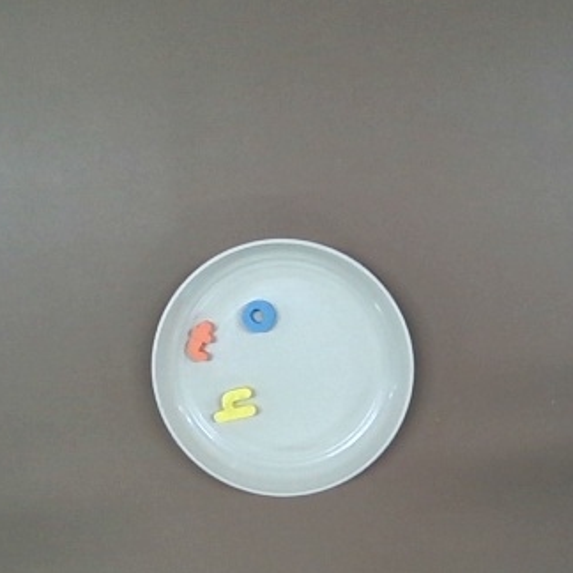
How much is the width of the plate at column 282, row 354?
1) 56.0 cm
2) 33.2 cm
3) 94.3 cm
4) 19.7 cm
4
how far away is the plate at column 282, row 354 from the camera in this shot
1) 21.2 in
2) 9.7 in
1
